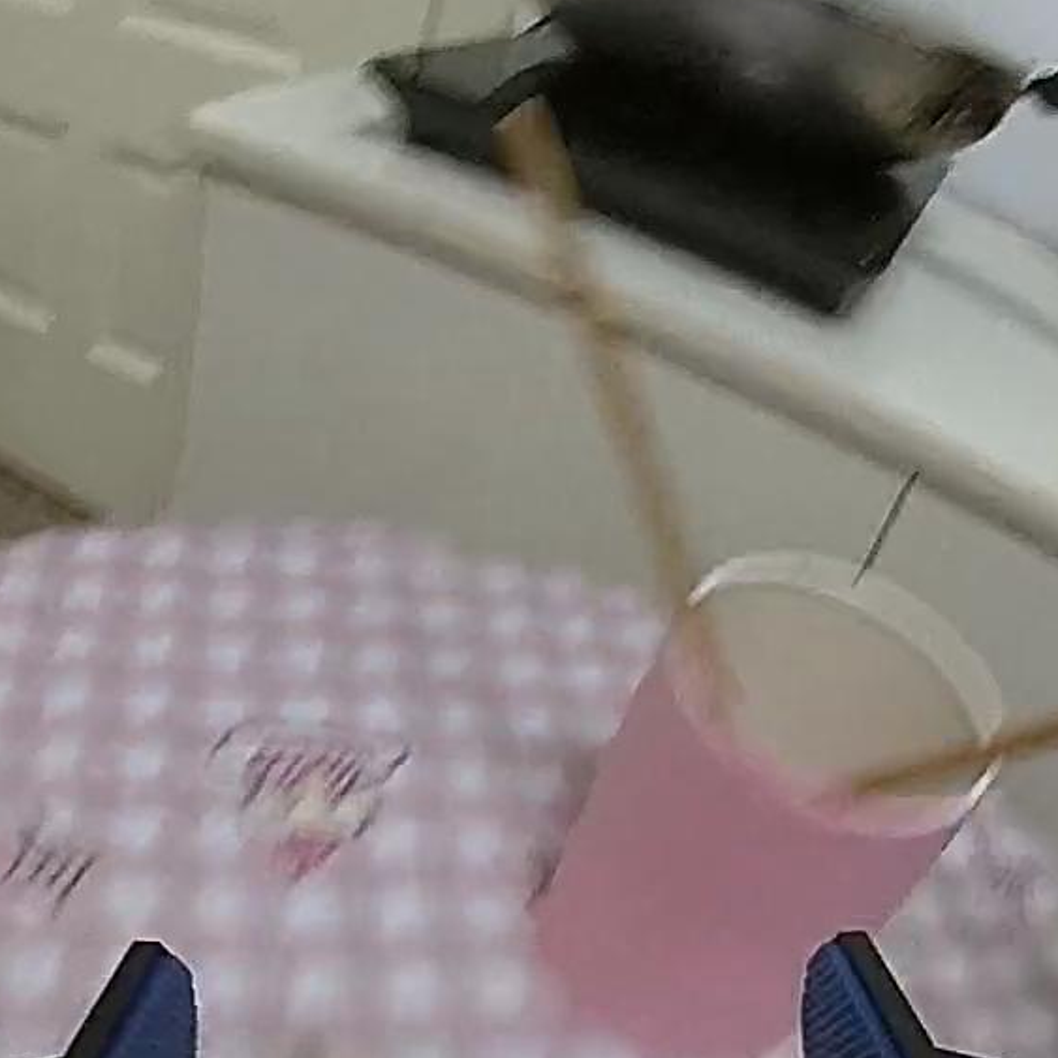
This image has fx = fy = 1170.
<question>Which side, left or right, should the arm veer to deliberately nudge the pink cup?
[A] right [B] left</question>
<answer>[A] right</answer>
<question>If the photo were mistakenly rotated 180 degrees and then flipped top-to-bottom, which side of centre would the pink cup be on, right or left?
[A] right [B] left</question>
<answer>[B] left</answer>
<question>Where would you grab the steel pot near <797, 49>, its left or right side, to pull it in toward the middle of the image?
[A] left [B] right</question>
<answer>[A] left</answer>
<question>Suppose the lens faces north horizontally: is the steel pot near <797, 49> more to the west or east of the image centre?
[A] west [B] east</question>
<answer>[B] east</answer>
